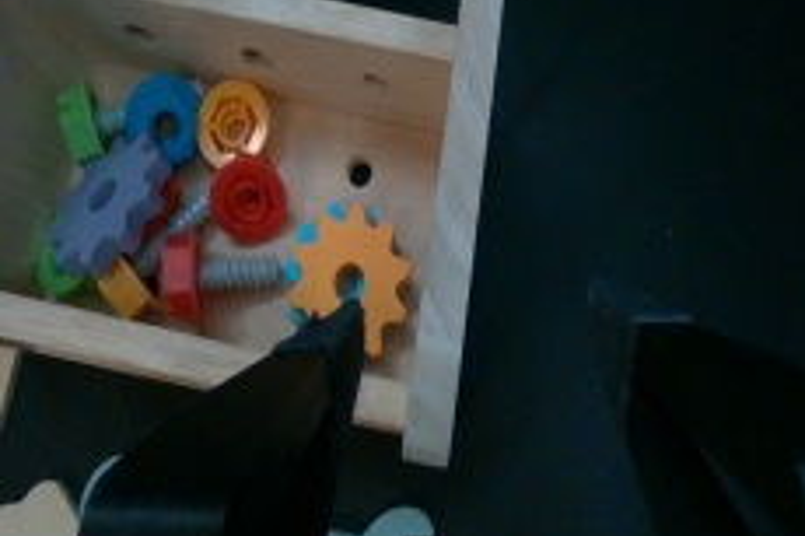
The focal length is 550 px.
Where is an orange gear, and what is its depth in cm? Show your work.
Location: (344, 268)
Edge pixels: (304, 242), (400, 301)
Size in pixels = √((400 - 304)² + (301 - 242)²) = 113 px
Real size ≈ 4.9 cm
Distance from the camera = focal length × real size / size in pixels = 550 × 4.9 / 113 = 23.8 cm
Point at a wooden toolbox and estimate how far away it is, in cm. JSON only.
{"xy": [467, 120], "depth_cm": 16.6}
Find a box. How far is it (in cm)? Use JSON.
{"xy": [467, 155], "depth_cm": 16.5}
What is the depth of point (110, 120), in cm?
24.5
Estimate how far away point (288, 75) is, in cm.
24.8
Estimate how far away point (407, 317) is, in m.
0.263
